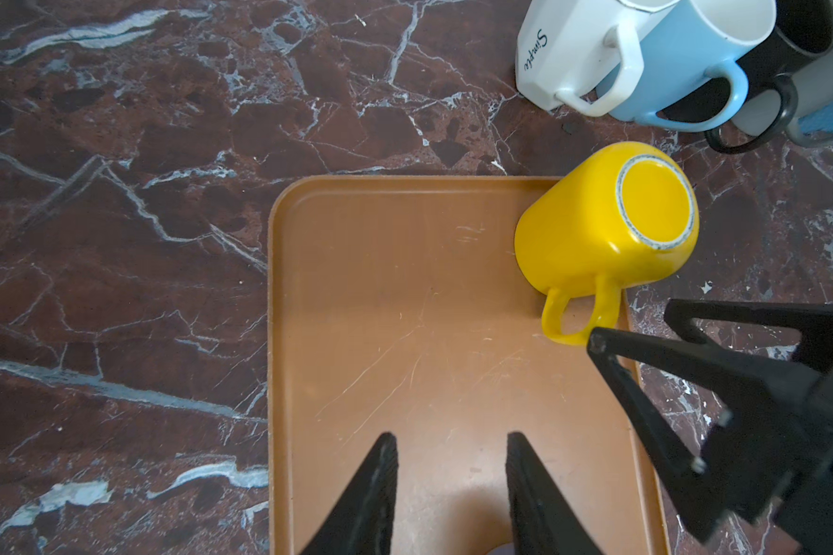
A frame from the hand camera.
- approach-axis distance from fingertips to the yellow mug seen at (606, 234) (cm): 9.9
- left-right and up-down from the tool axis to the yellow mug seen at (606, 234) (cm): right by 8.5 / up by 2.7
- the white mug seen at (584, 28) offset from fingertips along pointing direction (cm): 18.6
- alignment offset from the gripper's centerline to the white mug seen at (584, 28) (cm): right by 8.8 / up by 12.6
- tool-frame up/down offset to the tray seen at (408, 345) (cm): down by 6.0
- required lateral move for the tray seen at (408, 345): left
